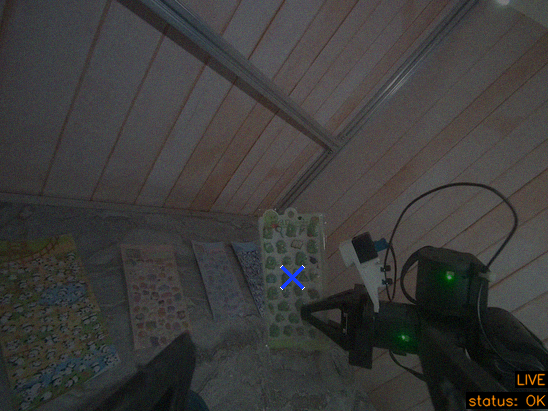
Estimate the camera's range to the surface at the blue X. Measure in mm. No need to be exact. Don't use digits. Three hundred twenty-seven millimetres.
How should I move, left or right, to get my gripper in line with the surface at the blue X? Left.
